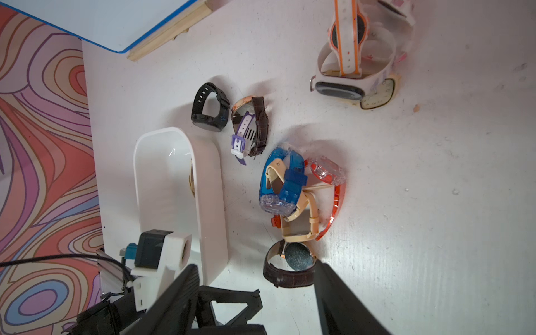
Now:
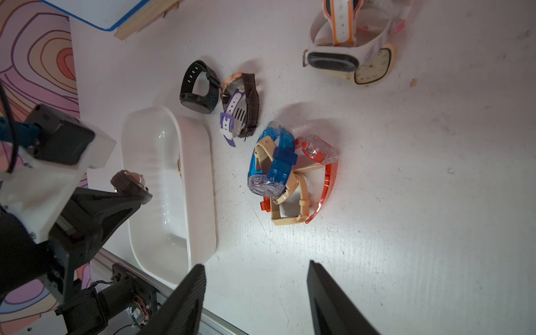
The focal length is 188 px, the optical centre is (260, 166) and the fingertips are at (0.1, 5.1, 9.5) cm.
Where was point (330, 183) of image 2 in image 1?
[339, 202]
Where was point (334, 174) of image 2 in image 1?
[342, 193]
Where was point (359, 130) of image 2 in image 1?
[366, 151]
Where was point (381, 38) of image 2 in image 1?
[385, 71]
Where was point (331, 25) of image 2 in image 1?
[337, 56]
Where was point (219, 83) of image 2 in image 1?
[229, 104]
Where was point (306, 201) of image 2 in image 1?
[315, 219]
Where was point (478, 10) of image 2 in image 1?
[476, 44]
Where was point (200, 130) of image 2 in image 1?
[210, 147]
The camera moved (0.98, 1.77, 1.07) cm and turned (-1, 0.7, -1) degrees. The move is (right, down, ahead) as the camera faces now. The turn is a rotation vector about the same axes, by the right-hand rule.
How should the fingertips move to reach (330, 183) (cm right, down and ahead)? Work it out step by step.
Same point in image 1: (339, 202)
Lens distortion: small, but non-square pixels can throw off triangulation
Estimated depth ≈ 20.3 cm
Right of the camera = (x - centre x) × depth / focal length = (330 - 260) × 20.3 / 188 = 7.6 cm
Down from the camera = (y - centre y) × depth / focal length = (183 - 166) × 20.3 / 188 = 1.8 cm
From the fingertips = (right, down, depth) - fingertips = (7.6, 1.8, 20.3) - (0.1, 5.1, 9.5) = (7.5, -3.3, 10.8) cm
Between the fingers? no
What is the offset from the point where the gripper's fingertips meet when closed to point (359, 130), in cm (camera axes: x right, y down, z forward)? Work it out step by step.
Same point in image 1: (366, 151)
Lens distortion: small, but non-square pixels can throw off triangulation
Estimated depth ≈ 19.2 cm
Right of the camera ≈ 10.2 cm
Down from the camera ≈ -3.5 cm
From the fingertips = (right, down, depth) - fingertips = (10.2, -3.5, 19.2) - (0.1, 5.1, 9.5) = (10.1, -8.6, 9.7) cm
Between the fingers? no
